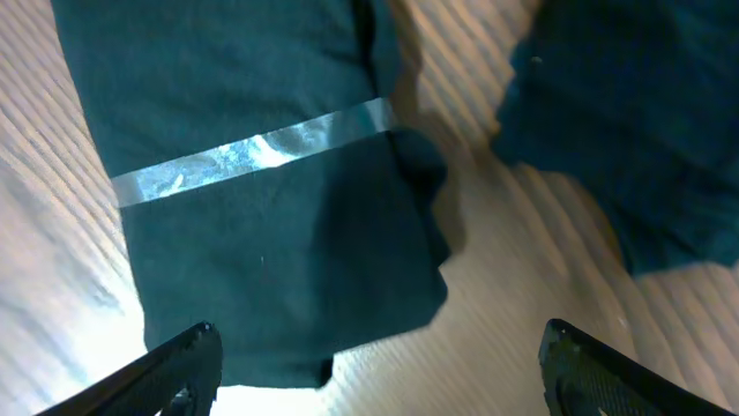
### To get my fingers lined up with the reflective strip at (263,151), which way and how far do I move sideways? [cm]
4 centimeters left.

### Does pointing the jaws straight at the reflective strip at (263,151) require an upward or a downward shift in the gripper camera image?
Up.

### How far ahead along the tool axis is the reflective strip at (263,151) from the TCP? [cm]
6 centimeters.

